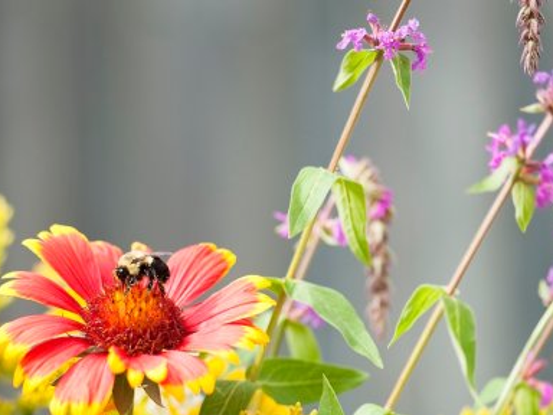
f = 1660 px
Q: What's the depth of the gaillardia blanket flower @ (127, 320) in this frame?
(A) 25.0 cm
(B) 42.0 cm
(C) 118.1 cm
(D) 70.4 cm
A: B
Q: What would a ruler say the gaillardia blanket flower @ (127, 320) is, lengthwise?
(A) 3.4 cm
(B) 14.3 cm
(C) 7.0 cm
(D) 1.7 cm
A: C
